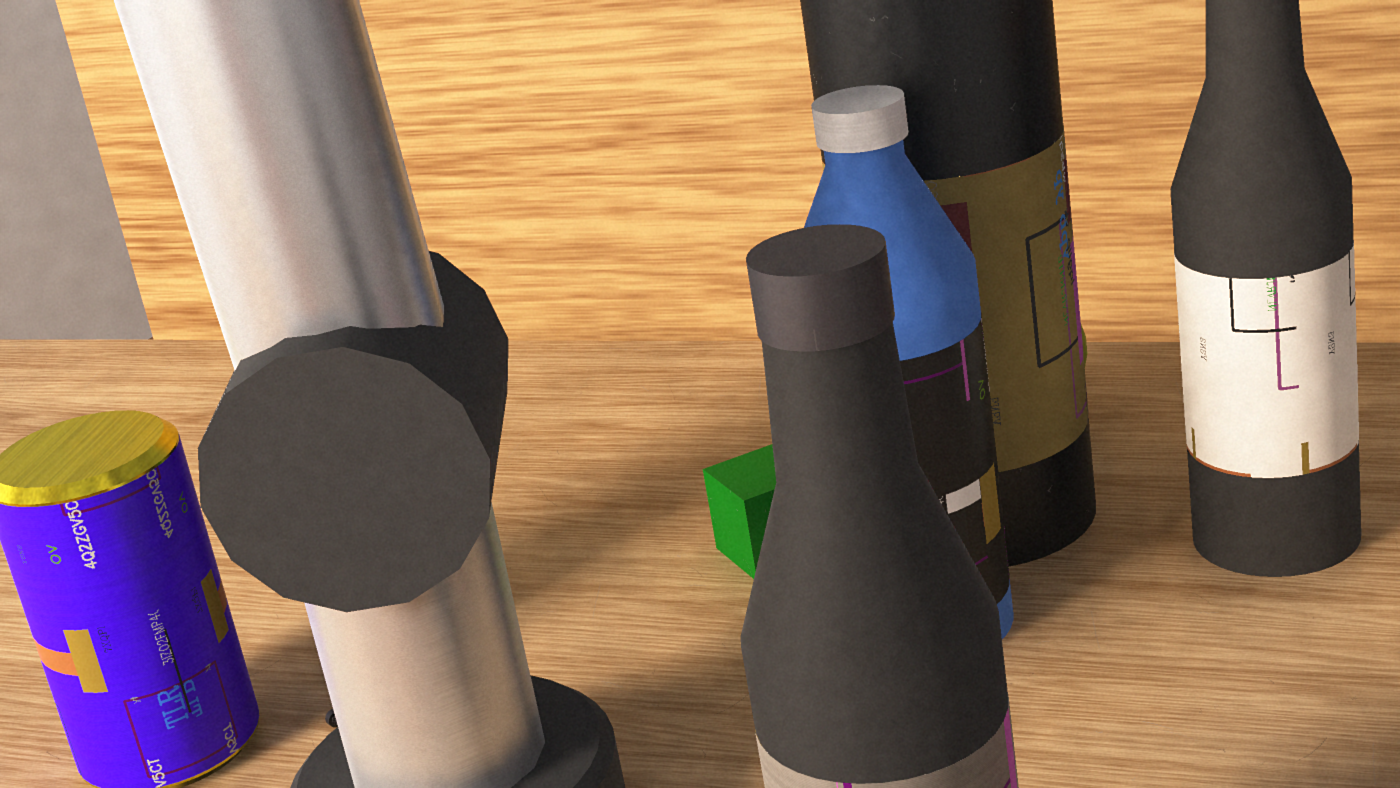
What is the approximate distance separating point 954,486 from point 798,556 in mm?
240

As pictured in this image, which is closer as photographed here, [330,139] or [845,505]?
[845,505]

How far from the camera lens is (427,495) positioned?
0.545 m

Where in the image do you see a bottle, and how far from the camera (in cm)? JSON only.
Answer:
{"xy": [860, 550], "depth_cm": 43.4}

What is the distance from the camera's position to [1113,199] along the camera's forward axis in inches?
43.63

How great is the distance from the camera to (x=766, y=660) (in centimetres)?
45.0

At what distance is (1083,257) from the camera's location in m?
1.129

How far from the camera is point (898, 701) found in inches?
17.23

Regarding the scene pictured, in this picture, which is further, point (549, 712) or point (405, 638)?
point (549, 712)

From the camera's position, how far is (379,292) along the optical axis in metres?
0.542

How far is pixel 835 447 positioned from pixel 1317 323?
309 millimetres

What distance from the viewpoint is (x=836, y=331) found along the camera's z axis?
16.47 inches

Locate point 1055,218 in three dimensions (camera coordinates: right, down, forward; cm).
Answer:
(12.7, -6.2, 71.4)

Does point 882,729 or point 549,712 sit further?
point 549,712

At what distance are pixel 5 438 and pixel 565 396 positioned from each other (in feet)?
0.982

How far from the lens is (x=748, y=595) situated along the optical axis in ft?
2.504

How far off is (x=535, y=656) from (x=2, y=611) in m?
0.256

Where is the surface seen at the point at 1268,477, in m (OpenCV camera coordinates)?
(0.198, 0.029, 0.700)
